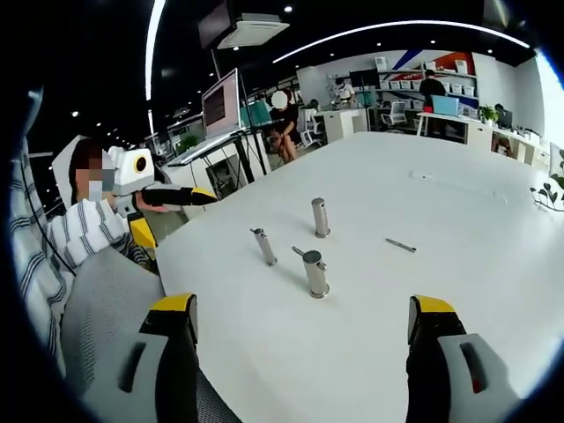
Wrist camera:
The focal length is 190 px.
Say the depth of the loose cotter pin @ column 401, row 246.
Estimated at 24.3 centimeters.
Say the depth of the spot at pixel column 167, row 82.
Estimated at 278.5 centimeters.
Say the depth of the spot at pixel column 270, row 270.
Estimated at 26.9 centimeters.
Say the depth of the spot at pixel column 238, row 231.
Estimated at 37.6 centimeters.
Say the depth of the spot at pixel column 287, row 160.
Estimated at 227.9 centimeters.
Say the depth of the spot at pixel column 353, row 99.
Estimated at 364.9 centimeters.
